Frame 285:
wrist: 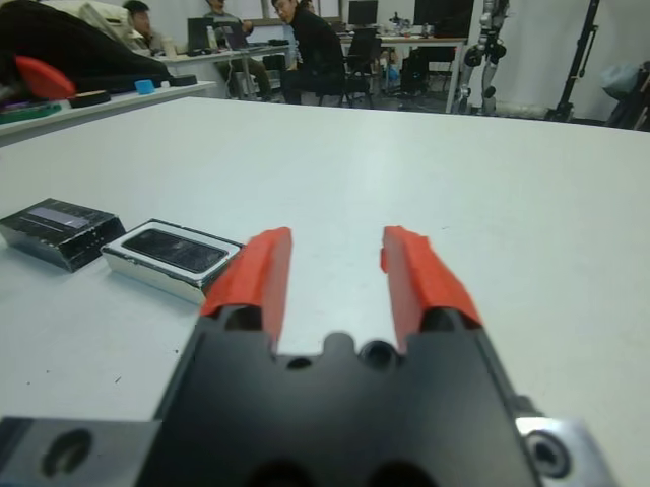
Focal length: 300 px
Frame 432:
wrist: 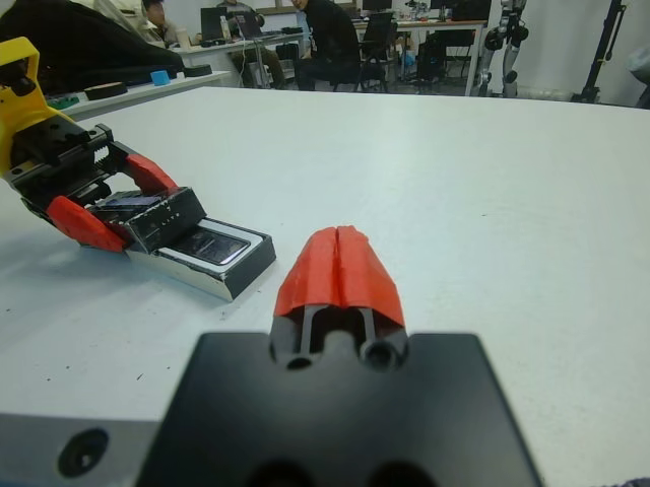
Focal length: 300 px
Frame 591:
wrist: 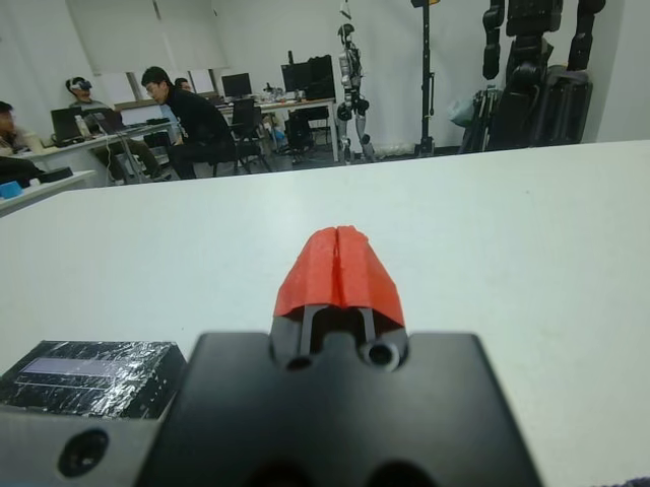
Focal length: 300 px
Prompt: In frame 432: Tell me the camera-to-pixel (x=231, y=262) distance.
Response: 19.2 centimetres

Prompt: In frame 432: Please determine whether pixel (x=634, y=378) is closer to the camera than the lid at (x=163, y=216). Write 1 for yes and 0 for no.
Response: 1

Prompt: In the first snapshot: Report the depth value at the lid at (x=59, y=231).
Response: 24.5 centimetres

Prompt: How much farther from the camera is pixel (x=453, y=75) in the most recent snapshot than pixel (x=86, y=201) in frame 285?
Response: 224.5 centimetres

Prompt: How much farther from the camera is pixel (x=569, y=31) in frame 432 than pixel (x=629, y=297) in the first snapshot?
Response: 203.1 centimetres

